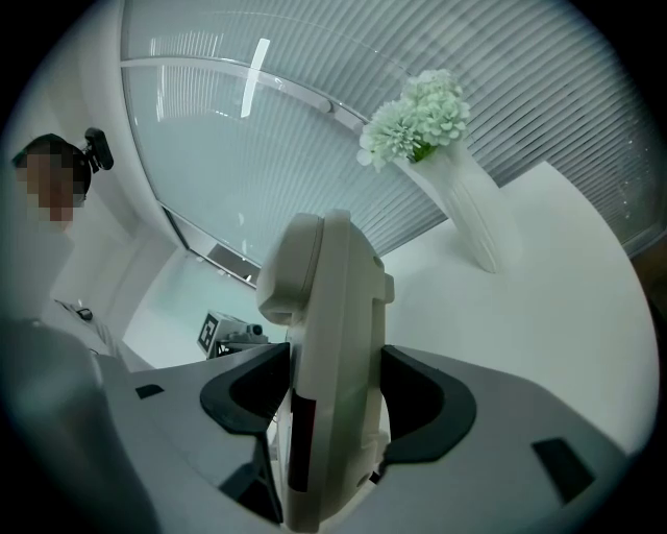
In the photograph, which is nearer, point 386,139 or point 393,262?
point 386,139

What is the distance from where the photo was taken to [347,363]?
7.4 cm

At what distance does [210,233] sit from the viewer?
998 millimetres

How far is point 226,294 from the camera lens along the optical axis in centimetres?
170.3

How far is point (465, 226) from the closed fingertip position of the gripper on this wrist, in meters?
0.226

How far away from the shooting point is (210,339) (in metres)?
0.180

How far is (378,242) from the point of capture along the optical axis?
23.58 inches

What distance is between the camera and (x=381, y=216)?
51.0cm

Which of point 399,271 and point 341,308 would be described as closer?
point 341,308

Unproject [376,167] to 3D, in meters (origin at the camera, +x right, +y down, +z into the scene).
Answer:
(0.054, -0.127, 0.181)

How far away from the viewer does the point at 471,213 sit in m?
0.154

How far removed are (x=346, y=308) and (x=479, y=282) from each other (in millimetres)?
289

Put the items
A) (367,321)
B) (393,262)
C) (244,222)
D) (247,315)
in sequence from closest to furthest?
(367,321) < (393,262) < (244,222) < (247,315)

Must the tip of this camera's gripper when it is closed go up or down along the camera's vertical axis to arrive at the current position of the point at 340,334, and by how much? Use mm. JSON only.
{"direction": "up", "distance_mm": 19}

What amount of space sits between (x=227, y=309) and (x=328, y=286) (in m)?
2.082

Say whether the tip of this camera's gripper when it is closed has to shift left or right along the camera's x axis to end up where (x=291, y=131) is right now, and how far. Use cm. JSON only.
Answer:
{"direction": "left", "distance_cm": 11.9}

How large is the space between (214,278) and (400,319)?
2.154 m

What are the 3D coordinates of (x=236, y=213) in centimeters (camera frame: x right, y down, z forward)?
(-52.0, -27.6, 73.1)

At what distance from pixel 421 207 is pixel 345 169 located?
0.846 feet

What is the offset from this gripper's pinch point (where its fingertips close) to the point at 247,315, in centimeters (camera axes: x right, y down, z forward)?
(-104.5, 55.2, 161.0)

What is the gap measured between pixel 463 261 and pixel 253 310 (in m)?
2.034

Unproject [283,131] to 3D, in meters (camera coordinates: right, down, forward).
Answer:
(-0.149, -0.395, 0.371)

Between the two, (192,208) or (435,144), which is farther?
(192,208)

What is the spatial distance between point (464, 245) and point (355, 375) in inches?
14.13

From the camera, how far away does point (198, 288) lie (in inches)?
61.62

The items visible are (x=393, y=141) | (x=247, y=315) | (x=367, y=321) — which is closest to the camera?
(x=367, y=321)

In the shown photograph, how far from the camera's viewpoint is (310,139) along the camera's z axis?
1.230 feet
